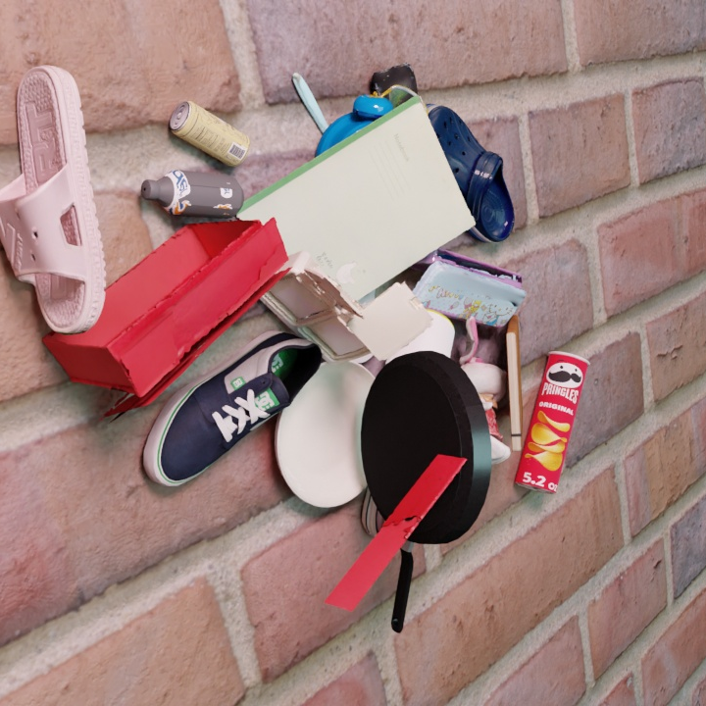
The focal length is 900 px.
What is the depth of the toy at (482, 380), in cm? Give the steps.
Edge pixels: (466, 321), (510, 456)
Physical size across the line of sight ~ 19.6 cm
Size in pixels = sqrt((510 - 466)**2 + (456 - 321)**2) = 142 px
Depth = focal length * physical size / size in pixels = 900 * 19.6 / 142 = 124.2 cm
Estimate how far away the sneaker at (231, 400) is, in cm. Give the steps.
Edge pixels: (144, 470), (308, 341)
Physical size across the line of sight ~ 22.8 cm
Size in pixels = sqrt((308 - 144)**2 + (470 - 341)**2) = 209 px
Depth = focal length * physical size / size in pixels = 900 * 22.8 / 209 = 98.2 cm
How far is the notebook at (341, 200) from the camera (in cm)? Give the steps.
Edge pixels: (239, 219), (424, 104)
Physical size across the line of sight ~ 25.7 cm
Size in pixels = sqrt((424 - 239)**2 + (219 - 104)**2) = 218 px
Depth = focal length * physical size / size in pixels = 900 * 25.7 / 218 = 106.1 cm
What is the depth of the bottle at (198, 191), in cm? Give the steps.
Edge pixels: (140, 190), (244, 197)
Physical size across the line of sight ~ 10.8 cm
Size in pixels = sqrt((244 - 140)**2 + (197 - 190)**2) = 104 px
Depth = focal length * physical size / size in pixels = 900 * 10.8 / 104 = 93.5 cm
